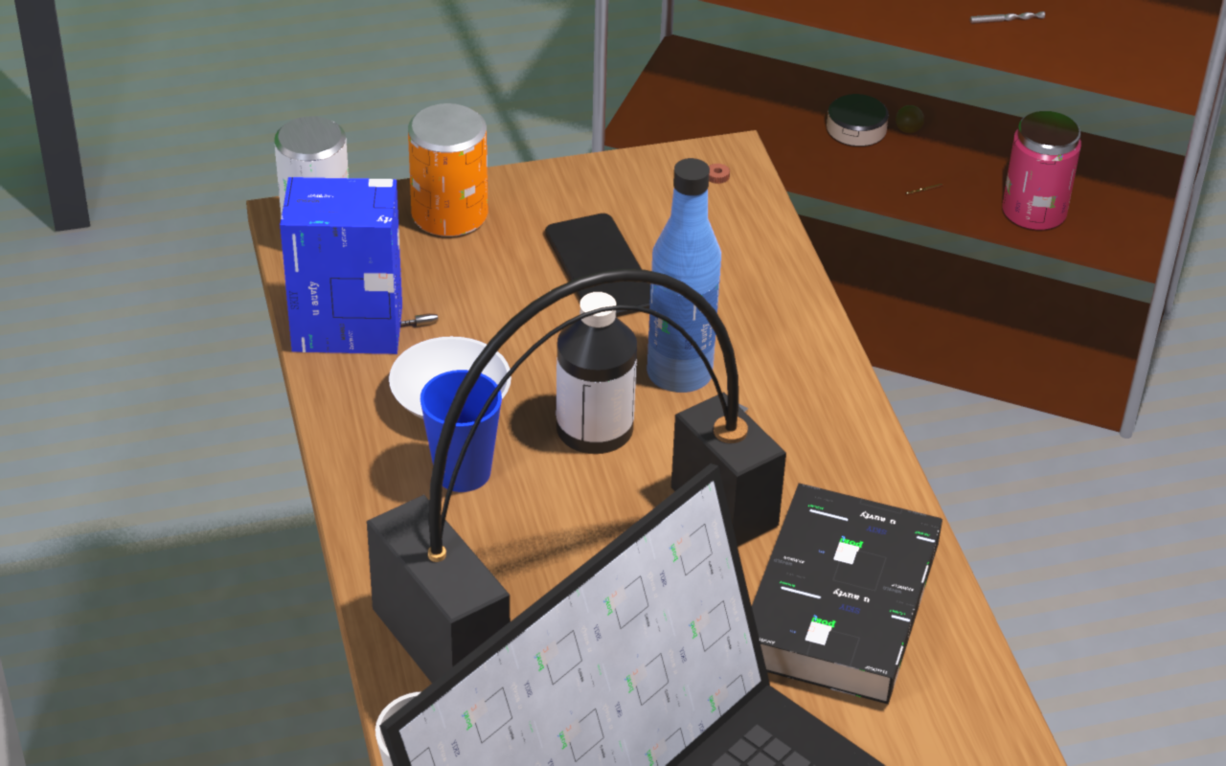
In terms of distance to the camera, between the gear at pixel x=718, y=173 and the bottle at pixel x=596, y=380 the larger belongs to the gear.
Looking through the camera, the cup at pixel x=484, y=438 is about 6.5 feet away.
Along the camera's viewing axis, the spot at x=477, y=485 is 6.7 feet out.
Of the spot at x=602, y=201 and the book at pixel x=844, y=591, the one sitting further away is the spot at x=602, y=201.
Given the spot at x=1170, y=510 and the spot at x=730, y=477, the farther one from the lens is the spot at x=1170, y=510.
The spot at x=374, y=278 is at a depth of 6.9 feet.
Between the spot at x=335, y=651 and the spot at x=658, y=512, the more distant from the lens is the spot at x=335, y=651.
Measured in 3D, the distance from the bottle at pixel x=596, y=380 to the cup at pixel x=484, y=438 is 0.4 feet.
